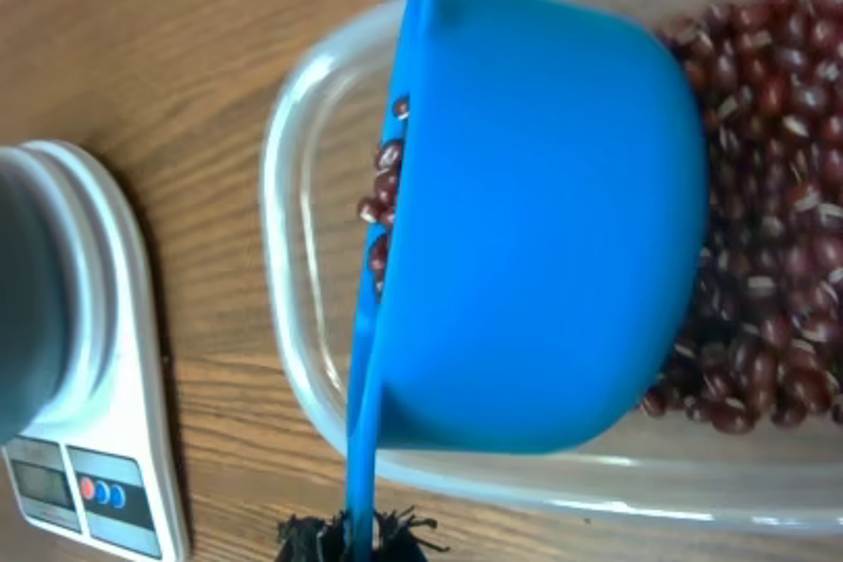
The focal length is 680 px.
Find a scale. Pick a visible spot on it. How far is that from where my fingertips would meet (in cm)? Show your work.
Where the fingertips would meet: pixel (369, 557), depth ≈ 9.5 cm
Scale: pixel (88, 458), depth ≈ 35.3 cm
Ahead = object depth - fingertip depth = 35.3 - 9.5 = 25.8 cm
Right of the fingertips ≈ -14.8 cm
Down from the fingertips ≈ 4.4 cm
Straight-line distance = sqrt(ahead^2 + right^2 + down^2) = sqrt(25.8^2 + (-14.8)^2 + 4.4^2) = 30.1 cm
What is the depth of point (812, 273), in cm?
14.0
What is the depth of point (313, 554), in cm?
7.8
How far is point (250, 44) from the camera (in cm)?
27.8
